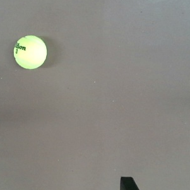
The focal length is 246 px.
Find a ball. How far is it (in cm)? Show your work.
Location: (30, 52)
Endpoints: (30, 35), (30, 69)
Apparent size = 69 - 35 = 34 px
True size ≈ 6.7 cm
Distance = focal length · true size / apparent size = 246 · 6.7 / 34 = 48.5 cm
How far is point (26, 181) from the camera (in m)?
0.631
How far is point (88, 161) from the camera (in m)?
0.611
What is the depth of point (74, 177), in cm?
62.4
